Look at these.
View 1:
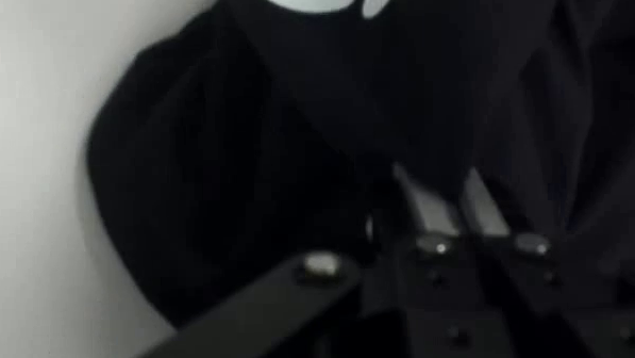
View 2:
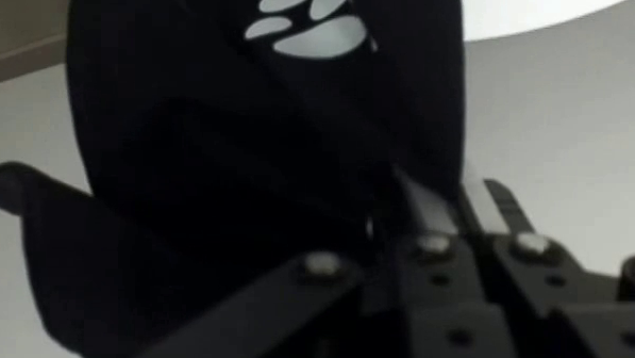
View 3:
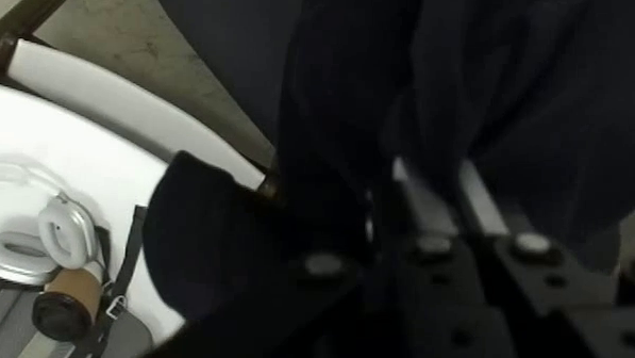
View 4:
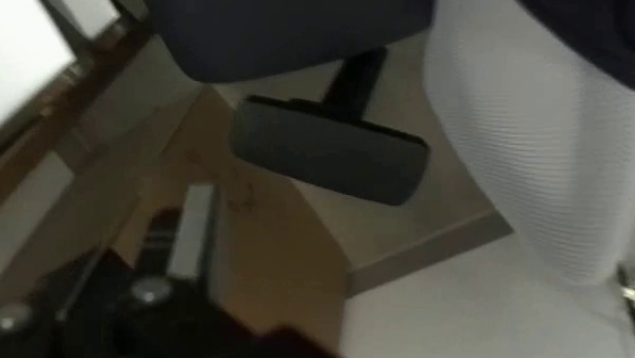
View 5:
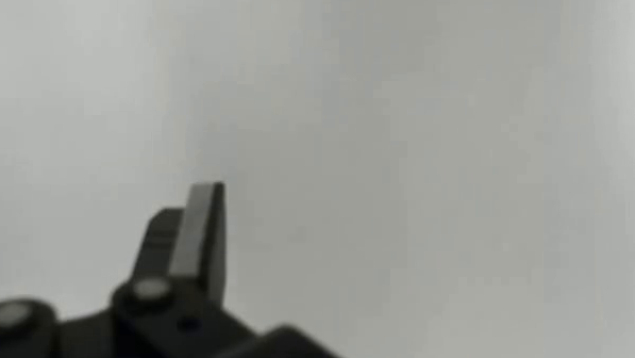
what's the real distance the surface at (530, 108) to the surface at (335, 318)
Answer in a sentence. The direct distance between the surface at (530, 108) and the surface at (335, 318) works out to 208 millimetres.
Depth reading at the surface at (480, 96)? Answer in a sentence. From the look of it, the surface at (480, 96) is 521 millimetres from the camera.
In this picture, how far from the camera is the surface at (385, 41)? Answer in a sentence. From the look of it, the surface at (385, 41) is 500 millimetres from the camera.
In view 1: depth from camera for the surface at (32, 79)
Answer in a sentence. Looking through the camera, the surface at (32, 79) is about 226 millimetres away.
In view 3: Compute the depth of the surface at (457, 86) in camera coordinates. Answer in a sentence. The image puts the surface at (457, 86) at a depth of 171 millimetres.
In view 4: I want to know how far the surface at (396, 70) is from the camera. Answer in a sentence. The distance from the camera to the surface at (396, 70) is 1513 millimetres.
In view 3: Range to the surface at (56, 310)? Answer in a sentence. The camera is separated from the surface at (56, 310) by 1087 millimetres.
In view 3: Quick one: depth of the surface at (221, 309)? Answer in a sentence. In camera coordinates, the surface at (221, 309) has a depth of 113 millimetres.
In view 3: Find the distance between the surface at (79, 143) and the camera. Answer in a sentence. The camera sees the surface at (79, 143) at a depth of 1037 millimetres.
